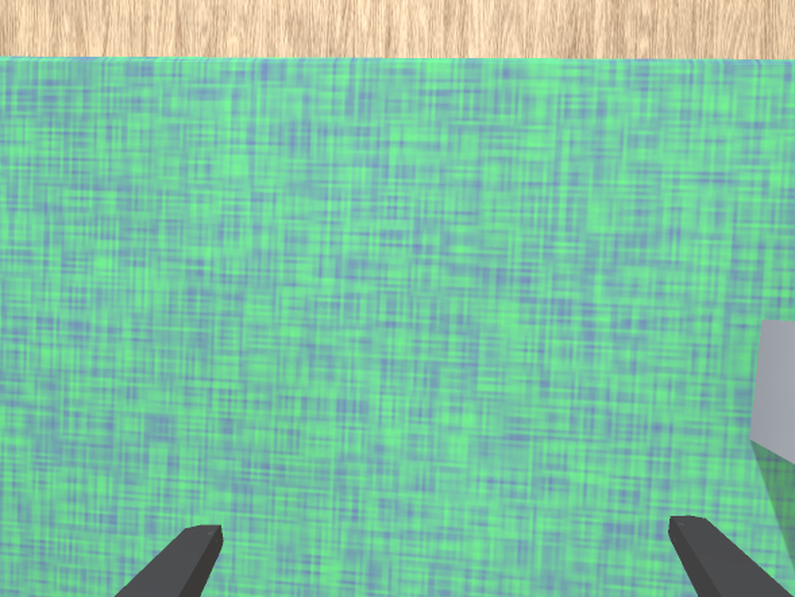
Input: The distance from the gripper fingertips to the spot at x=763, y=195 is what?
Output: Roughly 10.2cm.
